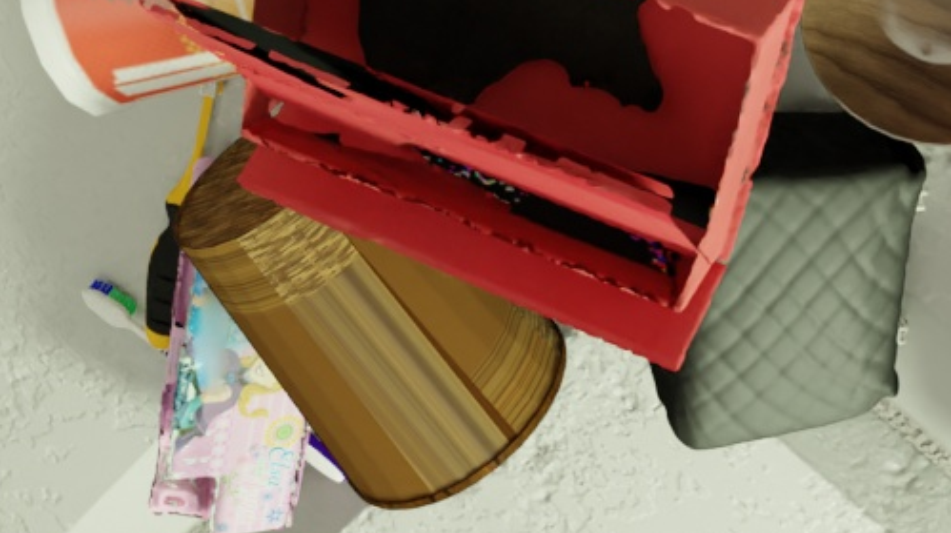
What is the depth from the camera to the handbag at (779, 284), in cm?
82.5
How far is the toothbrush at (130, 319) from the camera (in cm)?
101.2
